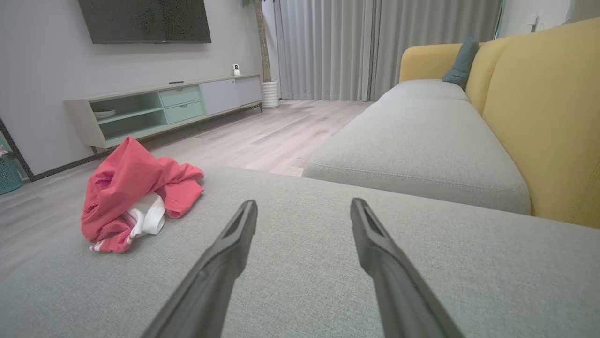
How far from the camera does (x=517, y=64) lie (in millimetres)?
809

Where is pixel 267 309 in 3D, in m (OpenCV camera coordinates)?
(-0.033, 0.122, 0.231)

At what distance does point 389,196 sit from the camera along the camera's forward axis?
418mm

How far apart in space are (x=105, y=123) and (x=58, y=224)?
1.08 meters

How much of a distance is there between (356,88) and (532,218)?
365.5 cm

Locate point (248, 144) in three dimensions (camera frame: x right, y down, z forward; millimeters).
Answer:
(-449, -370, 1986)

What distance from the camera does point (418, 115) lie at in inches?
37.73

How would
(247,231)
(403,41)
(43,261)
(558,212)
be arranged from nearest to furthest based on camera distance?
(247,231) < (43,261) < (558,212) < (403,41)

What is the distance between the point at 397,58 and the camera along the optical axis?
3190 millimetres

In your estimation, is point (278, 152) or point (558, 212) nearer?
point (558, 212)

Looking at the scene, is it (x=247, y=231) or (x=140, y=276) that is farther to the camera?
(x=140, y=276)

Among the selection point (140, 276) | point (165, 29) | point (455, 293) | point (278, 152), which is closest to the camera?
point (455, 293)

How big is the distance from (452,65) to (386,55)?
131.6 cm

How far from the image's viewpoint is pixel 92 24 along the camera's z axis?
65.92 inches

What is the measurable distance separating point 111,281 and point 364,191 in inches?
16.28

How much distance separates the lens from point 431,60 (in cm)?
224.5

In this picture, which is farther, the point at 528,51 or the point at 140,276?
the point at 528,51

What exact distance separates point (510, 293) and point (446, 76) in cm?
234.6

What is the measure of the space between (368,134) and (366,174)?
0.704 ft

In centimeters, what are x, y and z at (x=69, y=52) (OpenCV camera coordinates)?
(-175.2, -102.9, 164.8)

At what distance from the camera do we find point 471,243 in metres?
0.28

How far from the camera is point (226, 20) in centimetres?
286.8

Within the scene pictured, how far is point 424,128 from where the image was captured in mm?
781
